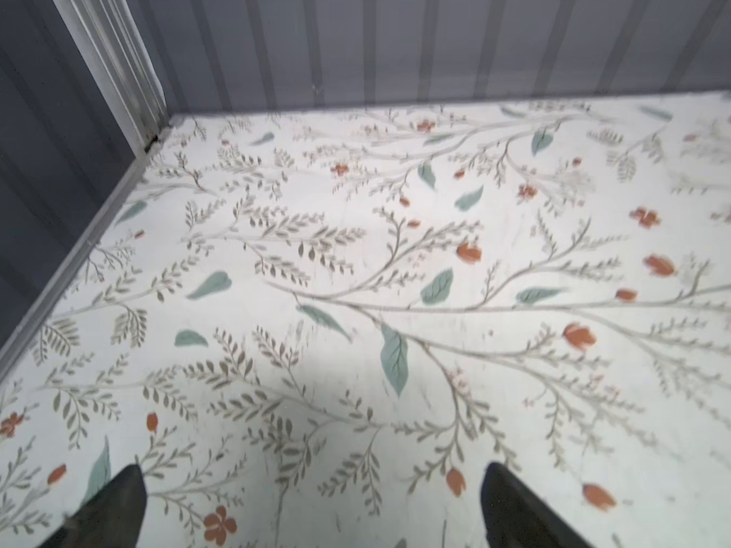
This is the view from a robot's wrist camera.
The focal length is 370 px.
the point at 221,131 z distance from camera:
14 in
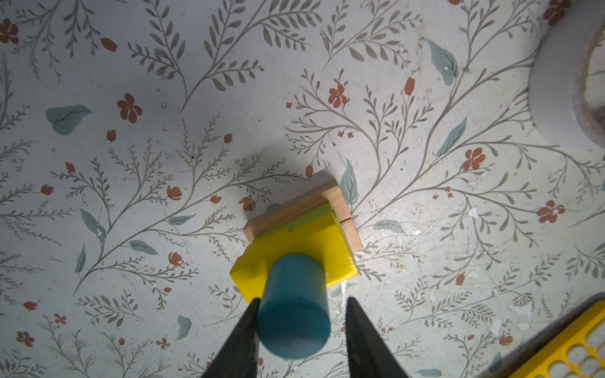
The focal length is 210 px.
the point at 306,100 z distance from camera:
6 in
